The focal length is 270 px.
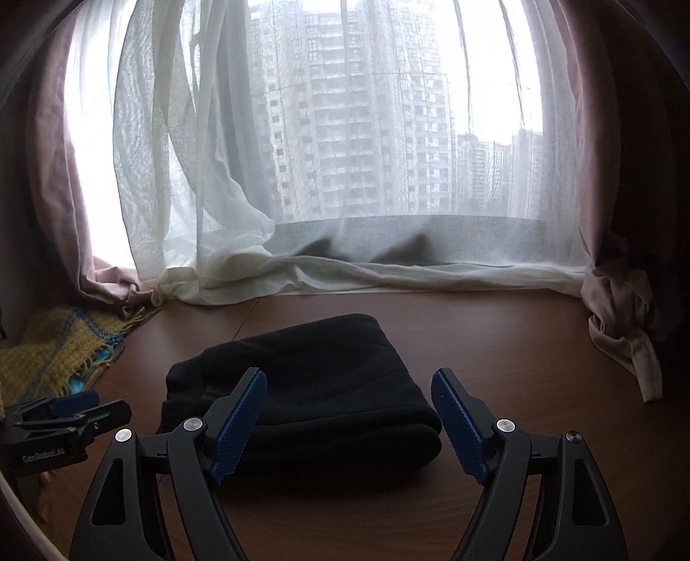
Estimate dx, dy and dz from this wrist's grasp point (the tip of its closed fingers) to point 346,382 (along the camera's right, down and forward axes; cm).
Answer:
(0.0, 5.2, 12.9)

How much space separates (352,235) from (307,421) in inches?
15.10

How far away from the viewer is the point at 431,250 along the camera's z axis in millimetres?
501

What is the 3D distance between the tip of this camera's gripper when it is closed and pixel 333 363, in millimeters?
151

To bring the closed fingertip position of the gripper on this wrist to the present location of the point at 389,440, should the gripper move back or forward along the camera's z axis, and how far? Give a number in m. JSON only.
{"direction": "forward", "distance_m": 0.051}

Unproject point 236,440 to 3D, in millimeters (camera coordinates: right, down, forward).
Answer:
(-37, 49, 74)

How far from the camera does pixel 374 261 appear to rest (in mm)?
523

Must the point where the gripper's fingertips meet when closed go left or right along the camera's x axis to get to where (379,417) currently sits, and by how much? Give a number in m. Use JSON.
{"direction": "right", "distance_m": 0.026}

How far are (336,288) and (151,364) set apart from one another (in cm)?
35.9

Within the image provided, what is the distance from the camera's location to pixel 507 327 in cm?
35.3

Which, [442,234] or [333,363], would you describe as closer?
[333,363]

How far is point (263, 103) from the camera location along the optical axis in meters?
0.37

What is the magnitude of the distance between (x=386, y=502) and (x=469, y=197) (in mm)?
469

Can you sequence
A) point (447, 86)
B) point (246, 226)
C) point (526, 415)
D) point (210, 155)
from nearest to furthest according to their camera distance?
point (526, 415) < point (447, 86) < point (210, 155) < point (246, 226)

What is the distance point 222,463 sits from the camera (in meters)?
0.06

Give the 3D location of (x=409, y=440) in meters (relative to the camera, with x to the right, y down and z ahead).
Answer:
(0.051, 0.114, 0.181)

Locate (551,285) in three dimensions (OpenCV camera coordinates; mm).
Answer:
(407, -20, 404)

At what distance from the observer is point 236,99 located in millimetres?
362

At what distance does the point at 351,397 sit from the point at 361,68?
47.9cm

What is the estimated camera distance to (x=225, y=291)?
51.3cm

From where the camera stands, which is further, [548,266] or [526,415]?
[548,266]

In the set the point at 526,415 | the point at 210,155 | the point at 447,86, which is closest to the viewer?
the point at 526,415

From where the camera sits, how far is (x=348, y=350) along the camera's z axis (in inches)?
11.34

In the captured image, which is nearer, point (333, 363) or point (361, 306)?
point (333, 363)

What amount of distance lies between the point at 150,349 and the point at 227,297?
0.626 feet

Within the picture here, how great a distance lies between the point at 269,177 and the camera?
1.484 ft

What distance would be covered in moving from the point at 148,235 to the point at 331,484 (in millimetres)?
541
